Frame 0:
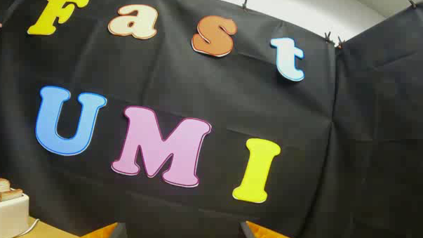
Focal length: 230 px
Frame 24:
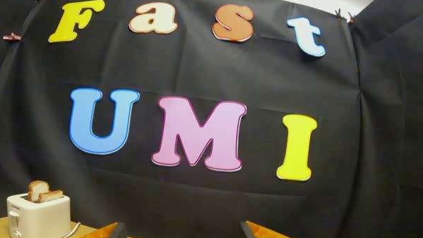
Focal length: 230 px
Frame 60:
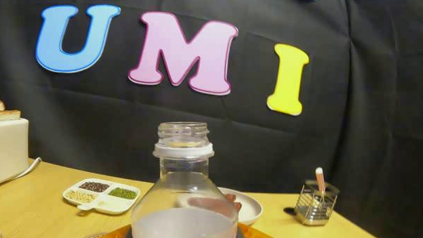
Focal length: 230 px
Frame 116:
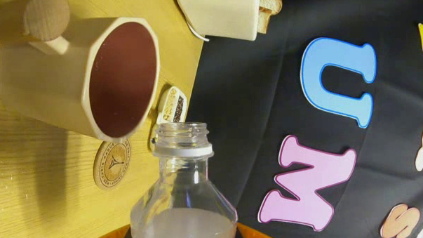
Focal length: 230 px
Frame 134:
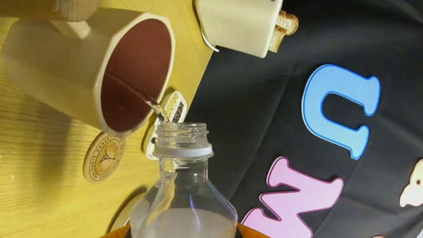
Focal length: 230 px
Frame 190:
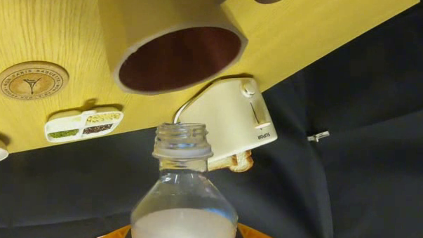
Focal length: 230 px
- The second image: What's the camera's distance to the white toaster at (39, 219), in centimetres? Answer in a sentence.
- The depth of the white toaster at (39, 219) is 43.5 cm.
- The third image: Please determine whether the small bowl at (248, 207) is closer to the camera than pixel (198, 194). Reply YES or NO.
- NO
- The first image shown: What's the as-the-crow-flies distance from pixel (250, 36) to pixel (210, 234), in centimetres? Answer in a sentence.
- Pixel (250, 36) and pixel (210, 234) are 104.6 cm apart.
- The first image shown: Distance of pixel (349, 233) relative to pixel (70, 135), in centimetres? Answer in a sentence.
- From pixel (70, 135) to pixel (349, 233) it is 120.9 cm.
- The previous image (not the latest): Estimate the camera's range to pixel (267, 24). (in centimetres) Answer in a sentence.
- Along the camera's viewing axis, pixel (267, 24) is 39.7 cm out.
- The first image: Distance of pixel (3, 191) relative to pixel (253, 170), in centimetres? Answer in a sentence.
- Taking depth into account, pixel (253, 170) and pixel (3, 191) are 93.3 cm apart.
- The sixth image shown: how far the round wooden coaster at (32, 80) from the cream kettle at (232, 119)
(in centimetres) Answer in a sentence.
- A straight line from the round wooden coaster at (32, 80) to the cream kettle at (232, 119) would be 36.3 cm long.
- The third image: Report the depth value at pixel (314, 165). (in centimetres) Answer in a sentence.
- The range from the camera to pixel (314, 165) is 88.1 cm.
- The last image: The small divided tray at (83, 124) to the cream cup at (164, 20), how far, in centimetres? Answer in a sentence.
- The vector from the small divided tray at (83, 124) to the cream cup at (164, 20) has a length of 36.1 cm.
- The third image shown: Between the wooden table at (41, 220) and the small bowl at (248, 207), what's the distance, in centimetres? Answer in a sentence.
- The real-world distance between the wooden table at (41, 220) and the small bowl at (248, 207) is approximately 44.1 cm.
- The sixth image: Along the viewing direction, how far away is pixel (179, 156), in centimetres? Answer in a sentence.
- Looking through the camera, pixel (179, 156) is about 11.2 cm away.
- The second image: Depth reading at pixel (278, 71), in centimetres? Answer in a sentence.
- Looking through the camera, pixel (278, 71) is about 96.6 cm away.
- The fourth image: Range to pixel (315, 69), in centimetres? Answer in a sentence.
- Pixel (315, 69) appears at a camera distance of 72.0 cm.
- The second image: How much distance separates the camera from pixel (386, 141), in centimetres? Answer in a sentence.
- Pixel (386, 141) has a depth from the camera of 76.9 cm.
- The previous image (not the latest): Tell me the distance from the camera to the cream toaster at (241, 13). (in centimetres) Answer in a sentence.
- The photo places the cream toaster at (241, 13) at a depth of 39.5 cm.
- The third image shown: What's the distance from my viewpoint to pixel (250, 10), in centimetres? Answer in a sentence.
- Along the camera's viewing axis, pixel (250, 10) is 80.8 cm out.
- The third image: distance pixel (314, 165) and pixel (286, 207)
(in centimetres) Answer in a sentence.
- The straight-line distance between pixel (314, 165) and pixel (286, 207) is 40.7 cm.
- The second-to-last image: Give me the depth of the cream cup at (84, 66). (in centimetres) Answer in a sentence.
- From the look of it, the cream cup at (84, 66) is 8.0 cm from the camera.
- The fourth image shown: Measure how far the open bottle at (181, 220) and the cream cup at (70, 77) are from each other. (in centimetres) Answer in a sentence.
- As the crow flies, the open bottle at (181, 220) to the cream cup at (70, 77) is 9.1 cm.
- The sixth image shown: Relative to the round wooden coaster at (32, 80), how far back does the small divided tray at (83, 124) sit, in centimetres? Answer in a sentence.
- Compared with the round wooden coaster at (32, 80), the small divided tray at (83, 124) is farther from the lens by 17.0 cm.
